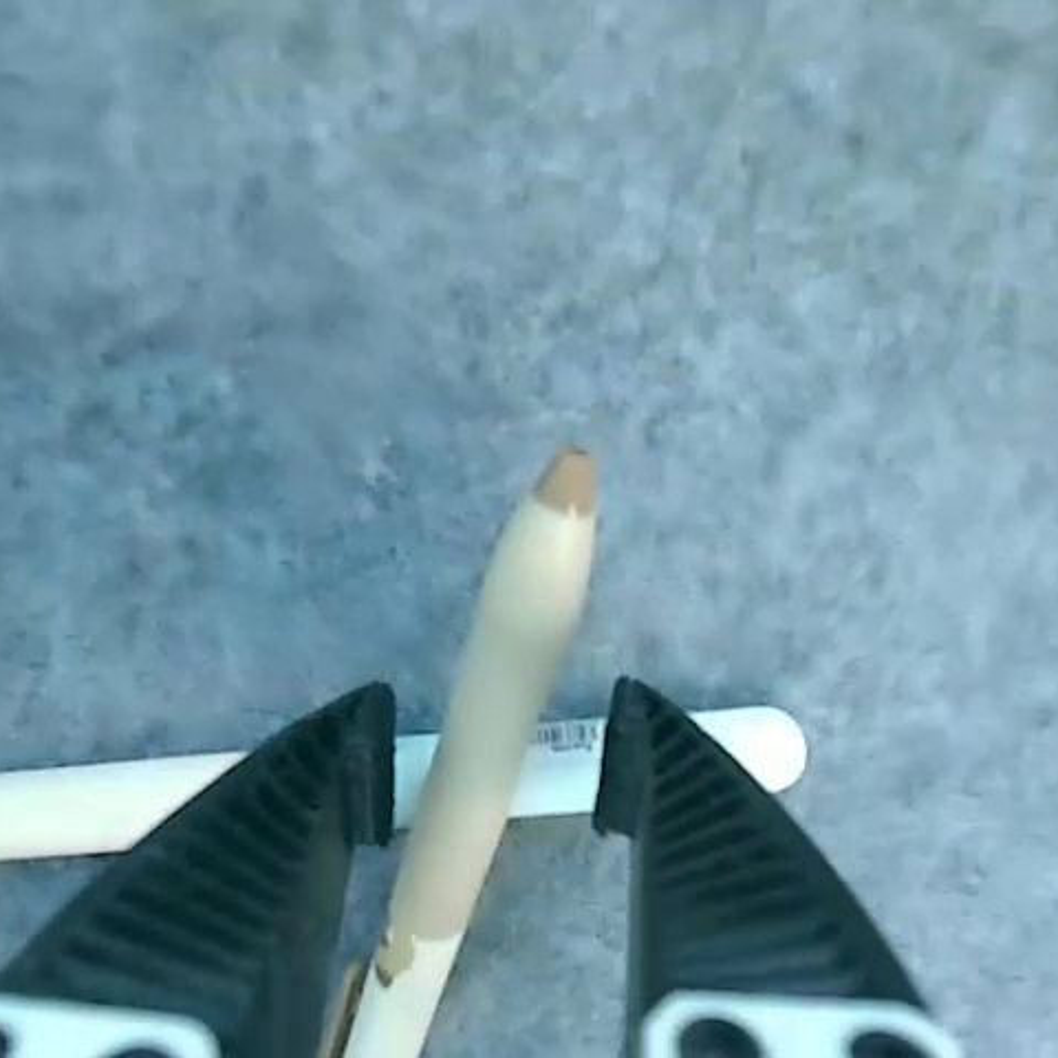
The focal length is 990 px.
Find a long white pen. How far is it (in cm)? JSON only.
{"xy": [541, 563], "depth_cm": 10.4}
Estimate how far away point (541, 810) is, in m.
0.132
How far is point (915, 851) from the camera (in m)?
0.143
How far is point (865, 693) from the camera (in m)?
0.135
